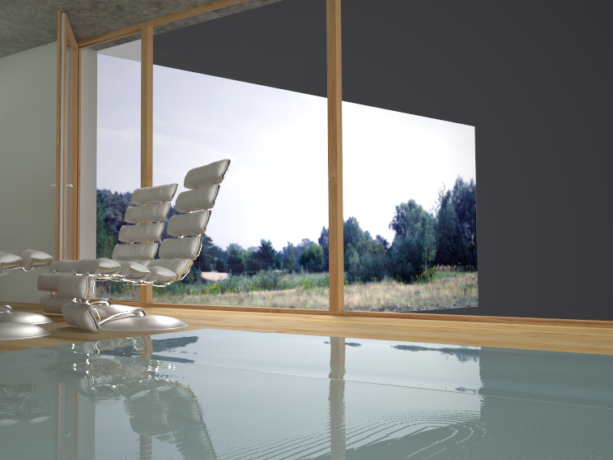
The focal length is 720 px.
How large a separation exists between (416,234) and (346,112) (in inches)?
39.4

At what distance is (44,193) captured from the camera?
661 centimetres

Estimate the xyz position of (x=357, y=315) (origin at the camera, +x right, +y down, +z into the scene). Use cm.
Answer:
(34, 58, 488)

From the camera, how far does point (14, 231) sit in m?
6.85

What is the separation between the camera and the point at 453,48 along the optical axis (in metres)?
4.59

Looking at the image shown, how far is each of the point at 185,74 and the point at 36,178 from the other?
194 cm

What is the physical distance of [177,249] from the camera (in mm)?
4142

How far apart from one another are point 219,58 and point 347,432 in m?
4.57

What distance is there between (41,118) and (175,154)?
5.49 feet

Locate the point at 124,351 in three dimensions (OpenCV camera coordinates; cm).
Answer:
(-75, 50, 292)

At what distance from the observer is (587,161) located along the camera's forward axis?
4133 millimetres

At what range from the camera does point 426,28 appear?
185 inches

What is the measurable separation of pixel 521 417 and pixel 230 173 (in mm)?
4117

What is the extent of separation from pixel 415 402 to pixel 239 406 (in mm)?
454

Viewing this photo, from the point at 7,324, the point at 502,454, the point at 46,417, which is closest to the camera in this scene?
the point at 502,454

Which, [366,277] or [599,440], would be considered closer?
[599,440]

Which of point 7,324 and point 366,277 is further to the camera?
point 366,277

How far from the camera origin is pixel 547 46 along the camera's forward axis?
428 cm

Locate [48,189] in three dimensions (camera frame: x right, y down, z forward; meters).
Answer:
(-2.40, -0.37, 6.57)

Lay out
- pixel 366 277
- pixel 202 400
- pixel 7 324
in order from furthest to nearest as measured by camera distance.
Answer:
pixel 366 277, pixel 7 324, pixel 202 400

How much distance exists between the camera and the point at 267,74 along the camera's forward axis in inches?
213

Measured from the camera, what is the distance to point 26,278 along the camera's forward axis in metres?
6.72

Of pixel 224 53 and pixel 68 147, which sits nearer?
pixel 224 53
